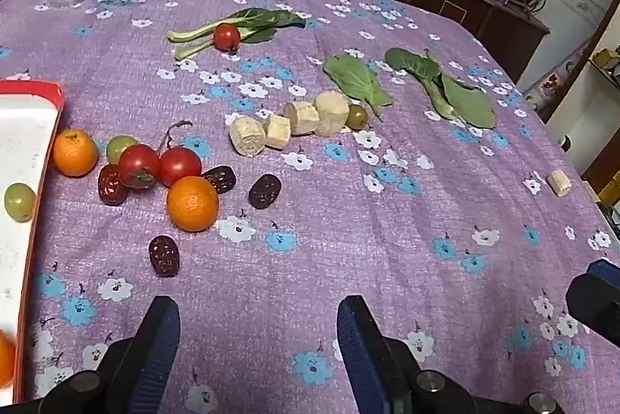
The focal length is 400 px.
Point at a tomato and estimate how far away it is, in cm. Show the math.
Location: (140, 164)
Endpoints: (138, 143), (138, 188)
Size in pixels = 188 − 143 = 45 px
Physical size ≈ 3.0 cm
Distance from the camera = focal length × physical size ÷ size in pixels = 400 × 3.0 ÷ 45 = 26.7 cm
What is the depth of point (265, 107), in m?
0.37
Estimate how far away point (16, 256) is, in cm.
22.2
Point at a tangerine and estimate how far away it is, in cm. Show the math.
Location: (193, 202)
Endpoints: (192, 175), (192, 231)
Size in pixels = 231 − 175 = 56 px
Physical size ≈ 3.6 cm
Distance from the camera = focal length × physical size ÷ size in pixels = 400 × 3.6 ÷ 56 = 25.7 cm
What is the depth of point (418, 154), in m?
0.36
